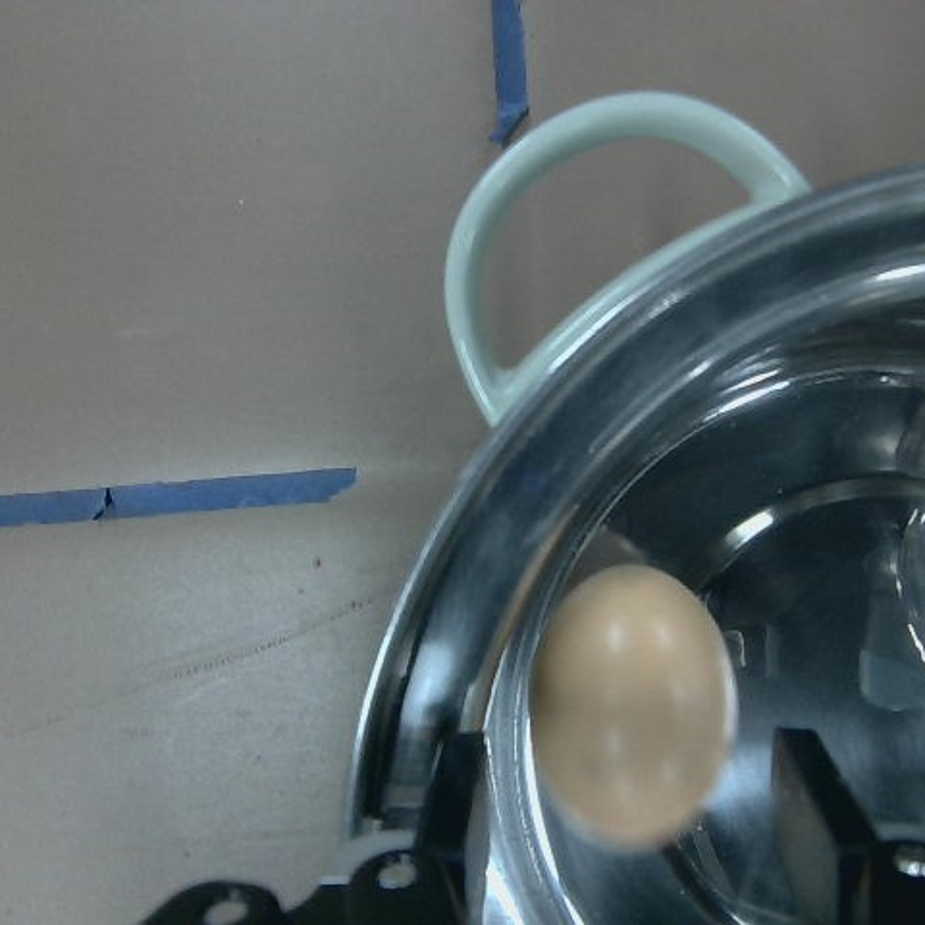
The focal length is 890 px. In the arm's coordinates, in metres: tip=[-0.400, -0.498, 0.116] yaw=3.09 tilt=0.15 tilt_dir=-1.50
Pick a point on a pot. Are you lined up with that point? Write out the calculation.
Pot: pixel (868, 409)
Where the gripper would land: (618, 734)
Gap right in the picture ≈ 0.064 m
Gap up in the picture ≈ 0.073 m
Picture right, in the arm's axes = (cos(yaw), sin(yaw)) = (cos(3.09), sin(3.09)) = (-0.999, 0.052)
Picture up, in the arm's axes = (-sin(yaw), cos(yaw)) = (-0.052, -0.999)
Move = gap right × picture right + gap up × picture up = 0.064 × (-0.999, 0.052) + 0.073 × (-0.052, -0.999) = (-0.068, -0.070) m
New position = tip + move = (-0.400, -0.498) + (-0.068, -0.070) = (-0.468, -0.568) m
Length of the move = √((-0.068)² + (-0.070)²) = 0.098 m
Lined up (within 0.02 m)? 0.098 ≥ 0.02, so no
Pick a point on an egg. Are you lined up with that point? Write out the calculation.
Egg: pixel (633, 692)
Where the gripper would land: (618, 734)
Gap right in the picture ≈ 0.003 m
Gap up in the picture ≈ 0.009 m
Picture right, in the arm's axes = (cos(yaw), sin(yaw)) = (cos(3.09), sin(3.09)) = (-0.999, 0.052)
Picture up, in the arm's axes = (-sin(yaw), cos(yaw)) = (-0.052, -0.999)
Move = gap right × picture right + gap up × picture up = 0.003 × (-0.999, 0.052) + 0.009 × (-0.052, -0.999) = (-0.003, -0.009) m
New position = tip + move = (-0.400, -0.498) + (-0.003, -0.009) = (-0.403, -0.507) m
Length of the move = √((-0.003)² + (-0.009)²) = 0.009 m
Lined up (within 0.02 m)? 0.009 < 0.02, so yes
